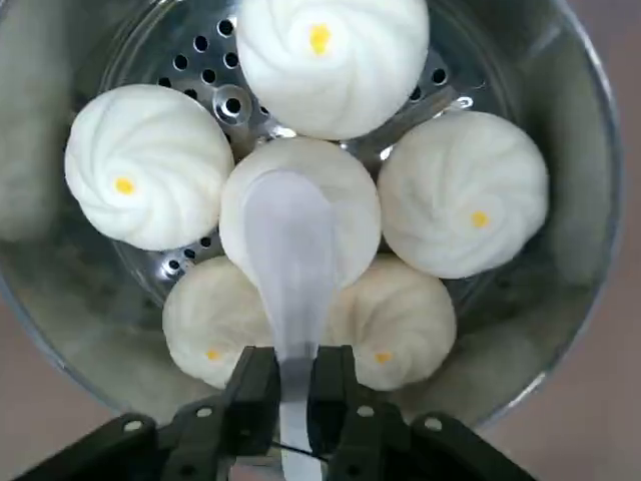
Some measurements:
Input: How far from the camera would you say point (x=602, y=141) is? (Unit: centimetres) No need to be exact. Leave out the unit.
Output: 13
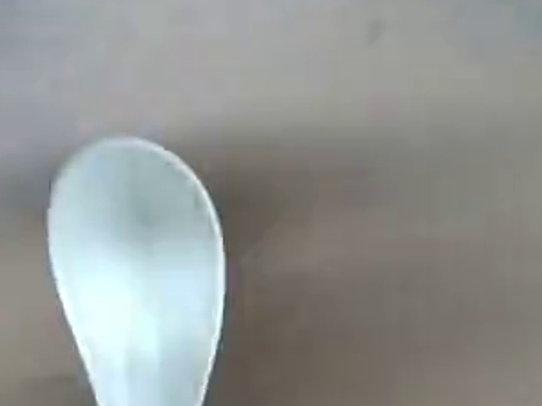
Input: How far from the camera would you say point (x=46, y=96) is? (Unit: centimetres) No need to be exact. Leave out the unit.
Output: 23
